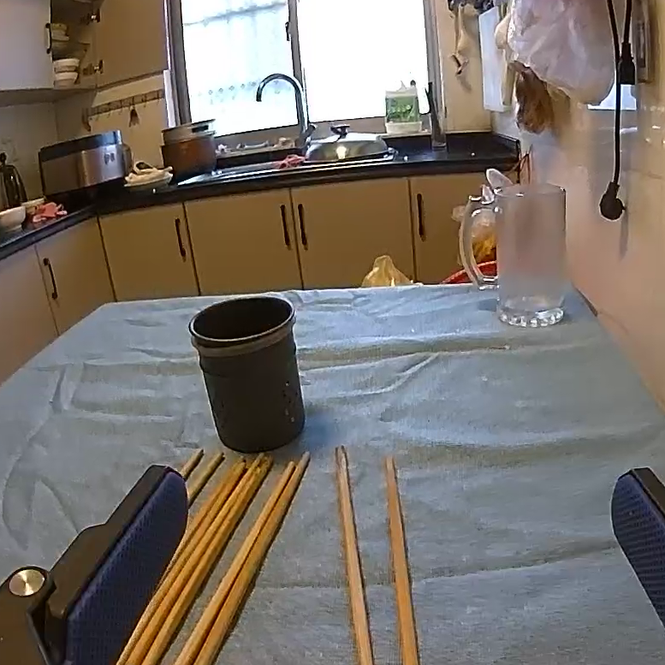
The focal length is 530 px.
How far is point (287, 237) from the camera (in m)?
1.624
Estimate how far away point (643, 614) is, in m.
0.224
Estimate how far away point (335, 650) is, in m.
0.226
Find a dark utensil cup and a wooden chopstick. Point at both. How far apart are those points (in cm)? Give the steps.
Dark utensil cup: pixel (246, 341), depth ≈ 35.3 cm
Wooden chopstick: pixel (341, 456), depth ≈ 37.9 cm
Gap across the image ≈ 10.7 cm
Depth gap = 37.9 - 35.3 = 2.6 cm
Distance = sqrt(gap across the image^2 + depth gap^2) = sqrt(10.7^2 + 2.6^2) = 11.0 cm
